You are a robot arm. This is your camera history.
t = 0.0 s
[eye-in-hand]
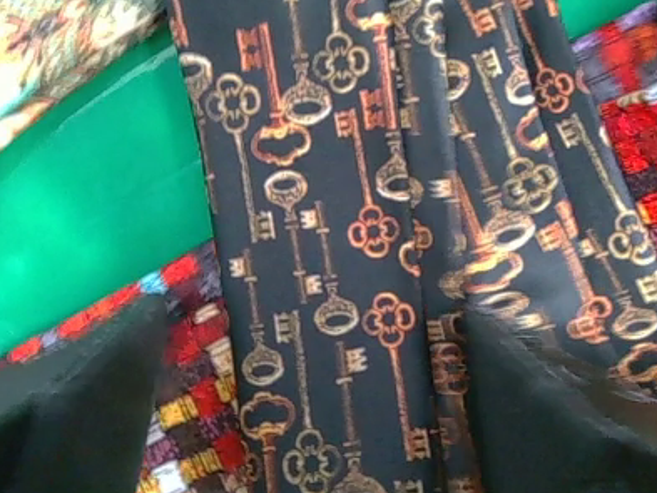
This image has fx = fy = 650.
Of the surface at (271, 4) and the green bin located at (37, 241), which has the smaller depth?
The surface at (271, 4)
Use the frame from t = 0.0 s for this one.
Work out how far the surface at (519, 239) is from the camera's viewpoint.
12.7 centimetres
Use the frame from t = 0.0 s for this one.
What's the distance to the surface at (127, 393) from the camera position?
11.9 centimetres
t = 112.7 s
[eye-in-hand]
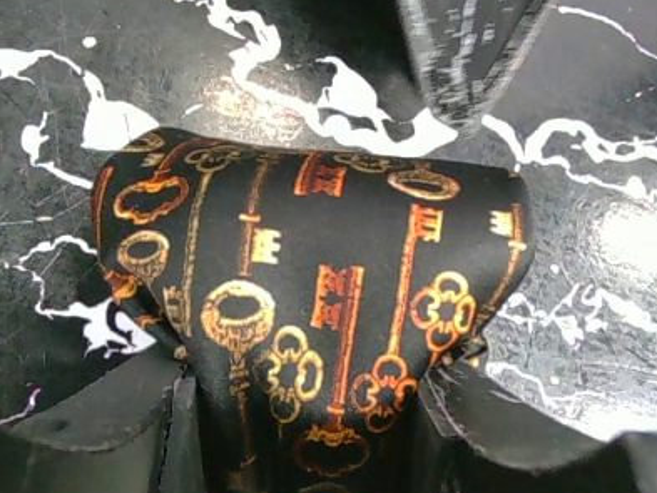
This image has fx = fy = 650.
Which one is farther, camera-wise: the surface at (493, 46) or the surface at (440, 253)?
The surface at (493, 46)
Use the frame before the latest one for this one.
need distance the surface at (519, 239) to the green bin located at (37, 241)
11.2 centimetres
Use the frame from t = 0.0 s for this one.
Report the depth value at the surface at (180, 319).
15.1 centimetres
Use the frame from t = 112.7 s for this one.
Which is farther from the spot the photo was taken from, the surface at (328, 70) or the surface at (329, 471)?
The surface at (328, 70)
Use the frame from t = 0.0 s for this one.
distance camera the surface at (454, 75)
12.7 centimetres
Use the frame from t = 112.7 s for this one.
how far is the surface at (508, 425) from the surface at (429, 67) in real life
9.9 centimetres
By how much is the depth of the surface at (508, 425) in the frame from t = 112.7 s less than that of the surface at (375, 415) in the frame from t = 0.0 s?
4.9 centimetres
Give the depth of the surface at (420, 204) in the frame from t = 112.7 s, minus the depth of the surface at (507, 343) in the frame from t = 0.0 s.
-2.4 centimetres
